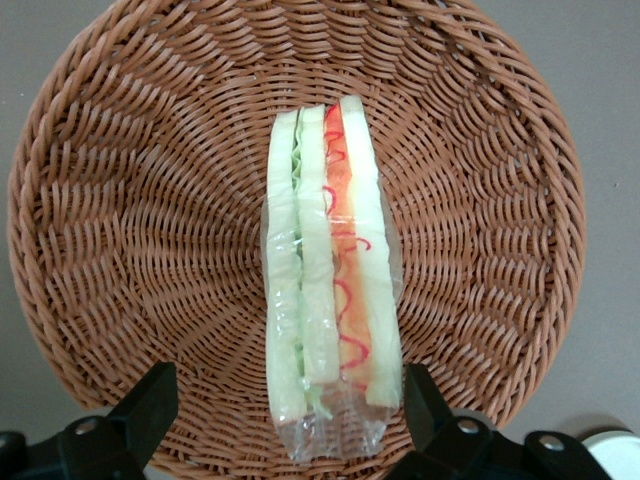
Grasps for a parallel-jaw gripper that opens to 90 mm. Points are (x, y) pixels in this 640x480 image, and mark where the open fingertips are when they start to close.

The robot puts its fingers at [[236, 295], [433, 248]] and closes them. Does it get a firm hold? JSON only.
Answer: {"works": true}

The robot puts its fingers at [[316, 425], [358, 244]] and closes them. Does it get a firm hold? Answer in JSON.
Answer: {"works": false, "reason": "slips"}

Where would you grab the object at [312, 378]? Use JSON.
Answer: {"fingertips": [[237, 268], [420, 312]]}

